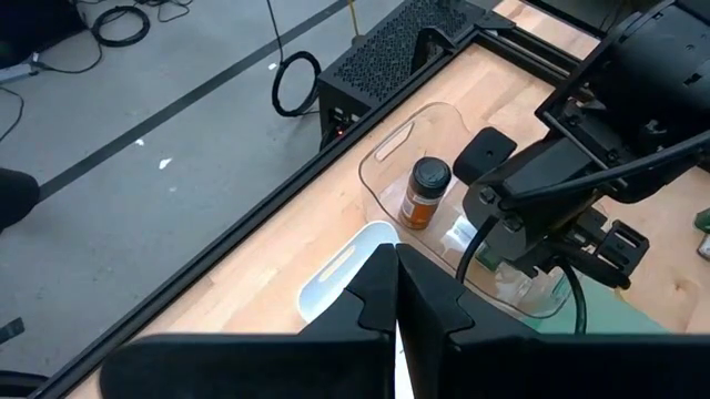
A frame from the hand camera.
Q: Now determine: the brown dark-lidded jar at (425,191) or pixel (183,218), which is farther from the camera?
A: pixel (183,218)
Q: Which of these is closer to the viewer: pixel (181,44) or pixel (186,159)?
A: pixel (186,159)
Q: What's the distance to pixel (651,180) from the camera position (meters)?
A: ~0.21 meters
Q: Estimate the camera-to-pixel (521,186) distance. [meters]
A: ~0.22 meters
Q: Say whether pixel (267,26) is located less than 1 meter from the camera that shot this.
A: nope
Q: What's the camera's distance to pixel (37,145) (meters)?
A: ~1.56 meters
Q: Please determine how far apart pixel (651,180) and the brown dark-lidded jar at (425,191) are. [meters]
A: ~0.22 meters
